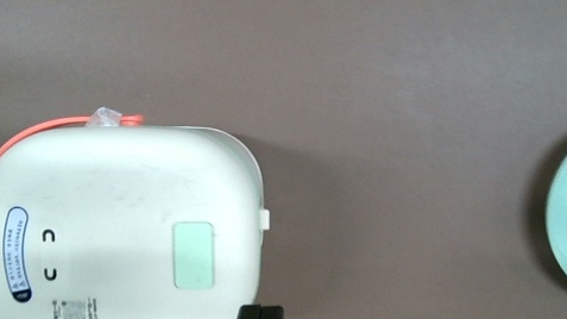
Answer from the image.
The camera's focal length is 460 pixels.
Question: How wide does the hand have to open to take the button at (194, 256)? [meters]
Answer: 0.026 meters

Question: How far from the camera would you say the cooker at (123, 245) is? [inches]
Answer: 11.6 inches

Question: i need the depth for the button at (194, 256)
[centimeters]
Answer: 29.7 centimeters

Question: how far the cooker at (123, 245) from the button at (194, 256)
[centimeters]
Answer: 4.6 centimeters

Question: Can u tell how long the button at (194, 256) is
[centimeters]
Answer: 4.5 centimeters

